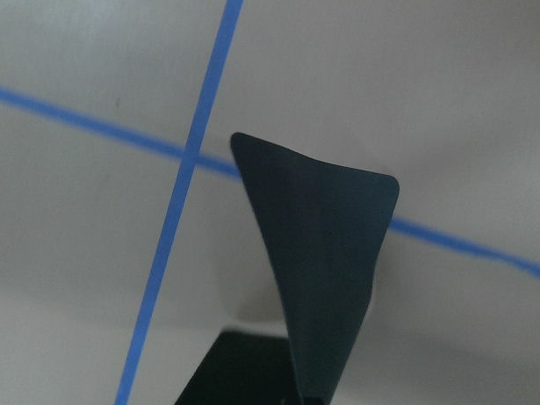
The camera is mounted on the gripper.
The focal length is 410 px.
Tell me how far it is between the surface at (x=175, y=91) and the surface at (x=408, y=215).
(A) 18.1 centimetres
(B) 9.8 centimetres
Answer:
(A)
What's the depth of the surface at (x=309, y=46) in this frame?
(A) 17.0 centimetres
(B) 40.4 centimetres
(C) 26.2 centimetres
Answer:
(C)
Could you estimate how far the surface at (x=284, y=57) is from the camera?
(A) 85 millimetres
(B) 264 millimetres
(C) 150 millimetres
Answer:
(B)
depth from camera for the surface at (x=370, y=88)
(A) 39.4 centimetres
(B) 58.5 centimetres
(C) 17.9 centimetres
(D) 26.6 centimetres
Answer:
(D)
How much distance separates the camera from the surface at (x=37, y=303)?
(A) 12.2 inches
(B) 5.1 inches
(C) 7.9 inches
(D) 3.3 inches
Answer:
(A)
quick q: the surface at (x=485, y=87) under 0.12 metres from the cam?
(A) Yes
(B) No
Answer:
(B)
